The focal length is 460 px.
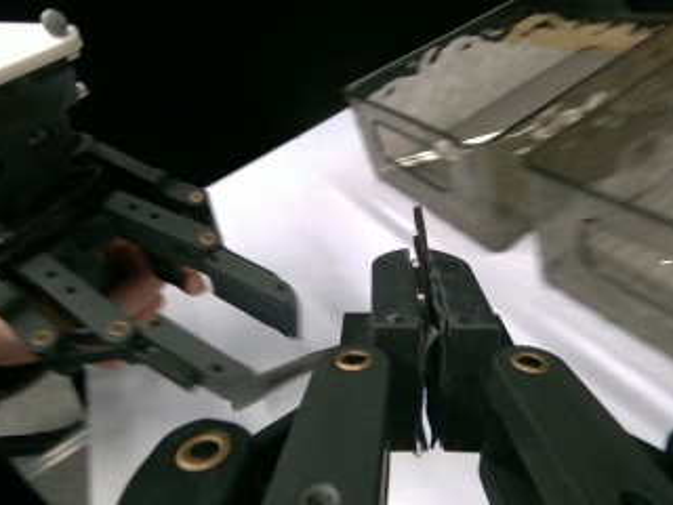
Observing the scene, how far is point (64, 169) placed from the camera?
192mm

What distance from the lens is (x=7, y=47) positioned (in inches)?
6.23

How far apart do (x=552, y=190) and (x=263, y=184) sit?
1.023 ft

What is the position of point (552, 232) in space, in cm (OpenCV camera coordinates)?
(10.2, -0.9, 20.9)

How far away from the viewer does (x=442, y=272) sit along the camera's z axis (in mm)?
90

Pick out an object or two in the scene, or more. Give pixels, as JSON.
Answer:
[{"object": "tines", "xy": [419, 238]}]

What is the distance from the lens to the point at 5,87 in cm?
16.6

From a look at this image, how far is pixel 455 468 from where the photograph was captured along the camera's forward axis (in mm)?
190

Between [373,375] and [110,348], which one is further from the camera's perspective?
[110,348]

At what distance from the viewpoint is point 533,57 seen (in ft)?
1.327

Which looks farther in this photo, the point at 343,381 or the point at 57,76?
the point at 57,76

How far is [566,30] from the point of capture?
0.407 m

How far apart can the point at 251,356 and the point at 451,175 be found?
163 mm

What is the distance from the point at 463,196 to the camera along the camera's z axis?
0.263m

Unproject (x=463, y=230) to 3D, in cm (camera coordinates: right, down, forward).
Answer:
(8.3, -1.4, 29.0)

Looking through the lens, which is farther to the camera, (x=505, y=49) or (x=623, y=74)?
(x=505, y=49)

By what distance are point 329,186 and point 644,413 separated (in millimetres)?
292

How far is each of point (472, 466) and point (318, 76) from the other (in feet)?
2.067
